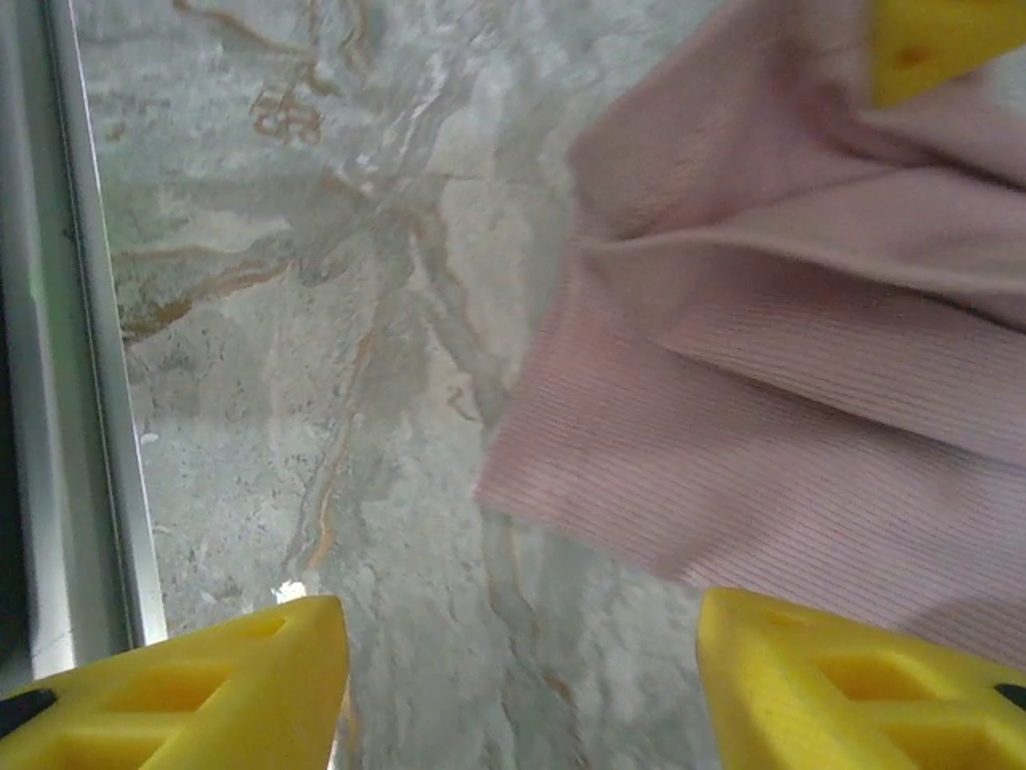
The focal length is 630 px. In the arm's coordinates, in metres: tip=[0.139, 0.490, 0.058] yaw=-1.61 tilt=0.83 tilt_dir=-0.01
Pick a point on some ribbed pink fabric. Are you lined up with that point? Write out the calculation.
Ribbed pink fabric: at (771, 400)
Where the gripper would land, going straight down: (528, 627)
Offset right in the image: about 0.055 m
Offset up in the image: about 0.045 m
Image right, in the arm's axes = (cos(yaw), sin(yaw)) = (cos(-1.61), sin(-1.61)) = (-0.039, -0.999)
Image up, in the arm's axes = (-sin(yaw), cos(yaw)) = (0.999, -0.039)
Move = offset right * image right + offset up * image up = 0.055 * (-0.039, -0.999) + 0.045 * (0.999, -0.039) = (0.043, -0.057) m
New position = tip + move = (0.139, 0.490) + (0.043, -0.057) = (0.182, 0.433) m
Length of the move = sqrt(0.043^2 + (-0.057)^2) = 0.071 m
Lined up (within 0.02 m)? 0.071 >= 0.02, so no
